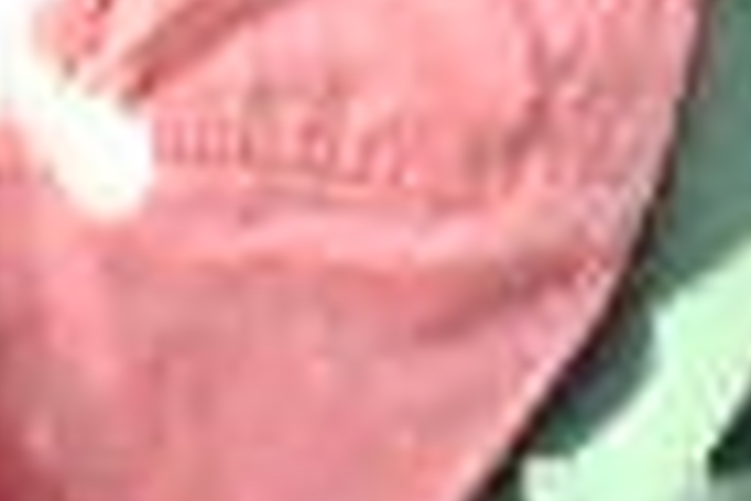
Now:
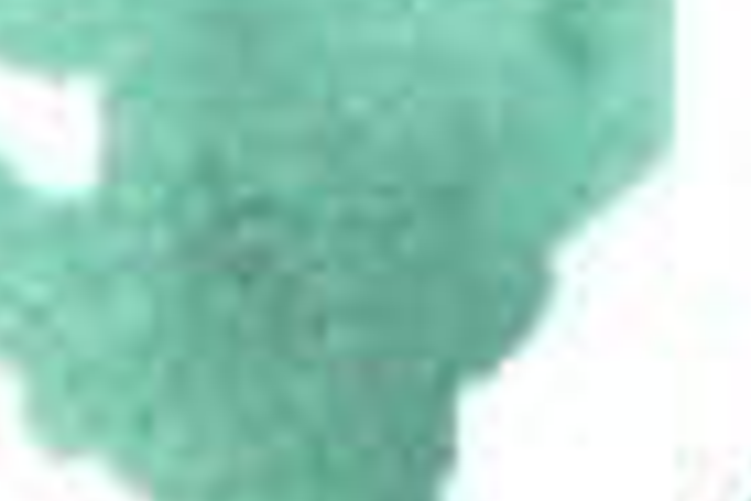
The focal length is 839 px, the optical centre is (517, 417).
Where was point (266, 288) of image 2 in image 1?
moved
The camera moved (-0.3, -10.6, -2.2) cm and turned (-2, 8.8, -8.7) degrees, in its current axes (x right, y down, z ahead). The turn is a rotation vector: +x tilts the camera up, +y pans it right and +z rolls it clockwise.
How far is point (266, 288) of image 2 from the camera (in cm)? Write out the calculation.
In image 1: it moved, so can't triangulate
Estimated depth ≈ 18.6 cm
